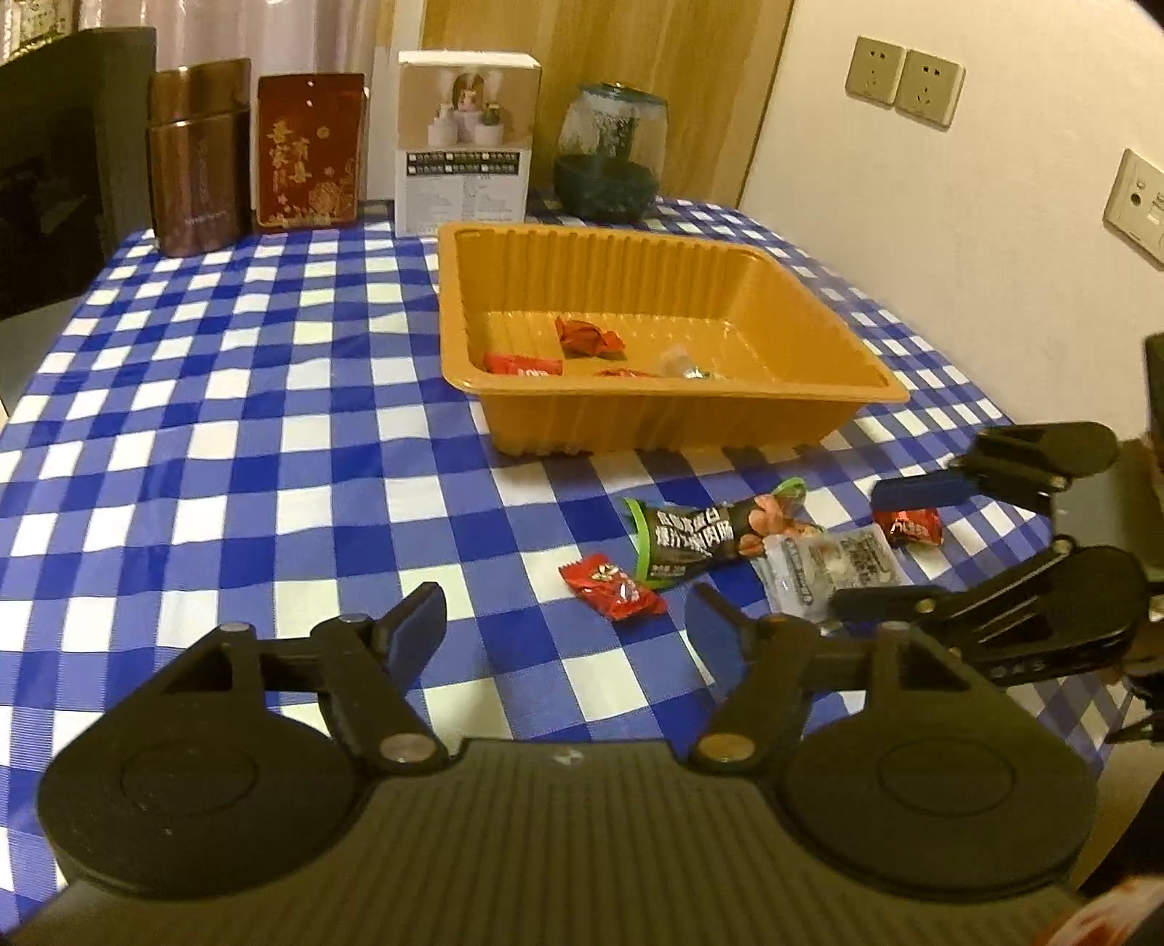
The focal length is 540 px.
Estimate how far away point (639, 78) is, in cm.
57.7
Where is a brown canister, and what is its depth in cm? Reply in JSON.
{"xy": [200, 106], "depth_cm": 33.1}
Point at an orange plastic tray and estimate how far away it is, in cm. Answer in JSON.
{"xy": [794, 369], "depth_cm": 37.5}
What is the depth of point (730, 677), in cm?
10.4
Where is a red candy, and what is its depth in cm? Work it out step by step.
Position in the image: (596, 579)
Endpoints: (596, 611), (625, 573)
Size in the image = √((625 − 596)² + (611 − 573)²) = 48 px
Actual size ≈ 2.0 cm
Distance = focal length × actual size ÷ size in the image = 540 × 2.0 ÷ 48 = 22.5 cm
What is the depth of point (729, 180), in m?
0.74
